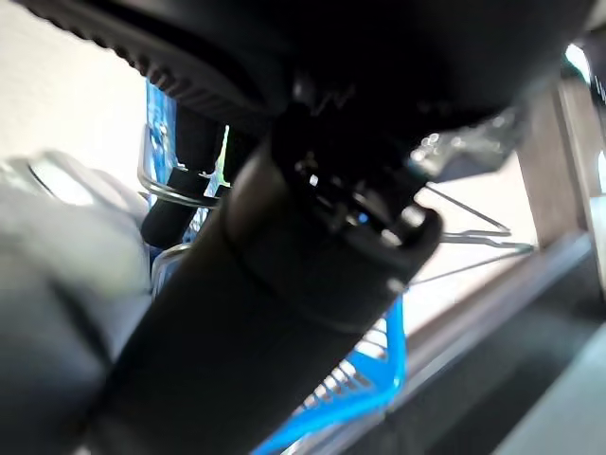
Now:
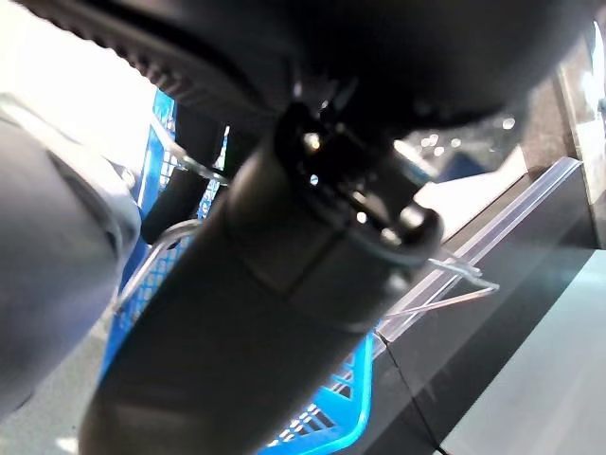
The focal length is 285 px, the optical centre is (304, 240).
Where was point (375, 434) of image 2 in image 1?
out of view
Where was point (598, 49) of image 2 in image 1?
out of view
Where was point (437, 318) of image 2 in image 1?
[440, 382]
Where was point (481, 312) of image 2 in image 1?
[486, 379]
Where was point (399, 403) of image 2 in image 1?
out of view
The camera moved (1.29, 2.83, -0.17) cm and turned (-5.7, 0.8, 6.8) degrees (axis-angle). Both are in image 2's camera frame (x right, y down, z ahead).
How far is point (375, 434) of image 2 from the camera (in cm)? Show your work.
Same point in image 1: out of view, so can't triangulate
Depth by eye ≈ 55.5 cm
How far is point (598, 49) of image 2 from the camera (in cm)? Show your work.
Same point in image 1: out of view, so can't triangulate
Depth by eye ≈ 82.0 cm
